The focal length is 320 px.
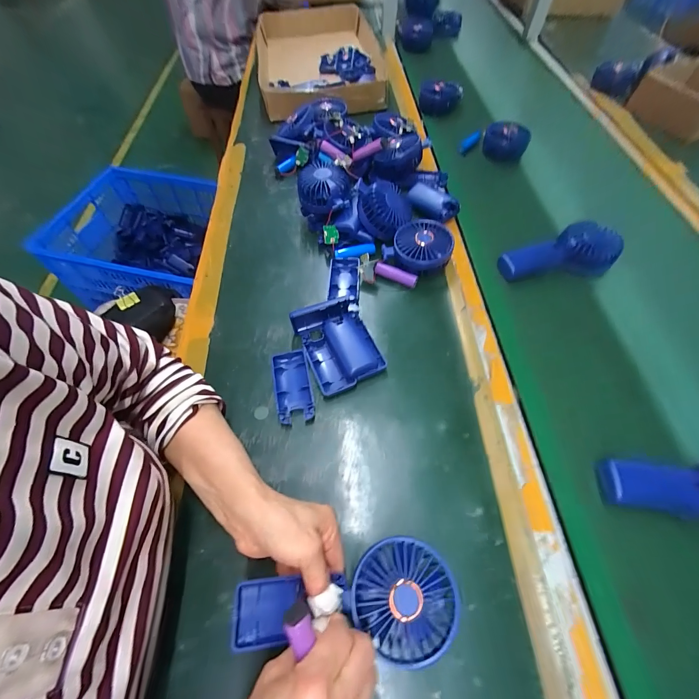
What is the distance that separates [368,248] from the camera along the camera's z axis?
509 mm

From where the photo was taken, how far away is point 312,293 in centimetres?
48.8

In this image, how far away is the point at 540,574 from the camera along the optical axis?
0.30 meters

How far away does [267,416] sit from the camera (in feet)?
1.29

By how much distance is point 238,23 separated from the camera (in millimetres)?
1151

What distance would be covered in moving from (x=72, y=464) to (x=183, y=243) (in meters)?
1.30

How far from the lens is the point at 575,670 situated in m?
0.27

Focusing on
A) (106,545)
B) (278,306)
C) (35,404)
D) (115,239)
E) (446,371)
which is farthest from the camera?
(115,239)

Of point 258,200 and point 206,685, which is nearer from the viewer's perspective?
point 206,685

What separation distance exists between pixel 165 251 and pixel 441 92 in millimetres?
1111

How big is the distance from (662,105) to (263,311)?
3.463 ft

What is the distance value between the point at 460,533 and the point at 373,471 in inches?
4.02

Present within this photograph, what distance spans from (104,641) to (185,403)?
17.4 centimetres

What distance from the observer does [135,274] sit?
0.99m

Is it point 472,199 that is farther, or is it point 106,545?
point 472,199

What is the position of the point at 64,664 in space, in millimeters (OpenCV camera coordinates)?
(-158, 175, 180)

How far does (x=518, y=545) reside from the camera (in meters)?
0.31

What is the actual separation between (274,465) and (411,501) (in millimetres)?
154

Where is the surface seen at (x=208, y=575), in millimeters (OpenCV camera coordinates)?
(-135, 217, 312)

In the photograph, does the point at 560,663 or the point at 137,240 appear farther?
the point at 137,240

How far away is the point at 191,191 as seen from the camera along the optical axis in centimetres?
126.3

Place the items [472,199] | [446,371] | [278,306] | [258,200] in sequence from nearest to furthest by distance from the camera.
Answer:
[446,371] < [278,306] < [258,200] < [472,199]

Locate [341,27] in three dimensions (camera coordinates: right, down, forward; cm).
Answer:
(-2.4, -99.8, 100.8)
